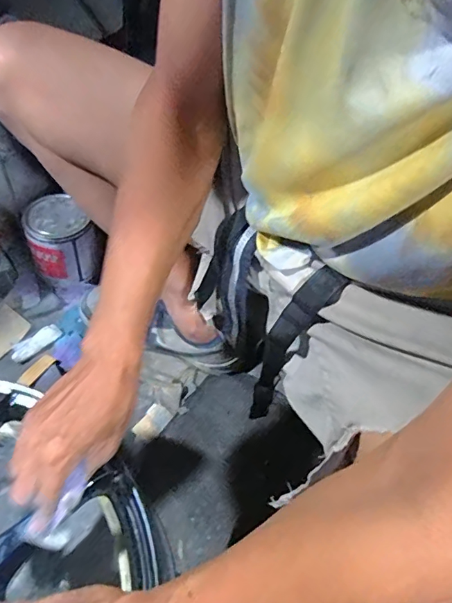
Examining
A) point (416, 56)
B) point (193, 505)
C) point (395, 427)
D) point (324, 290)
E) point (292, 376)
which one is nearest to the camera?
point (416, 56)

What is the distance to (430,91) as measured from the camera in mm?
198

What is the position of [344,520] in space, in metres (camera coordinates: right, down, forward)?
(0.056, 0.103, 0.217)

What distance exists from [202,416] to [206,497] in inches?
4.28

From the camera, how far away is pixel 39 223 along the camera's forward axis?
2.259ft

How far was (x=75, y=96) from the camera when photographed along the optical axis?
47.6cm

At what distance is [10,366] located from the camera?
69.1 centimetres

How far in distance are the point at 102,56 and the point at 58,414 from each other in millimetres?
353

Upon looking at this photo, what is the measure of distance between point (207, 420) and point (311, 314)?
0.34 metres

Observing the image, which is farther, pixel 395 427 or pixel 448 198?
pixel 395 427

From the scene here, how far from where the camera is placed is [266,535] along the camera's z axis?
25.5cm

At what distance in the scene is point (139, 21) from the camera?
0.76 m

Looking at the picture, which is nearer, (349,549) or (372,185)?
(349,549)

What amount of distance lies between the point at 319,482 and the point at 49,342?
0.56 m

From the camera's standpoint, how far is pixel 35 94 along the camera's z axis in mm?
461

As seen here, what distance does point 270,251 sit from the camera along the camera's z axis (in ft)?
1.28

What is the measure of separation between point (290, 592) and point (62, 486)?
224 millimetres

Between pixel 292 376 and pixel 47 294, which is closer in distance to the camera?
pixel 292 376

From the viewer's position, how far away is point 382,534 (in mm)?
196

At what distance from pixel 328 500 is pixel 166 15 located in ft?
1.10

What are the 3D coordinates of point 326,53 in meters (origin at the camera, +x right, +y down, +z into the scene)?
(0.052, -0.127, 0.236)

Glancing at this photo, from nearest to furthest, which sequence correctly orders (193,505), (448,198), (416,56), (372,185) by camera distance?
(416,56), (448,198), (372,185), (193,505)

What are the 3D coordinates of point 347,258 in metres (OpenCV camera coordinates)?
(0.086, -0.030, 0.323)
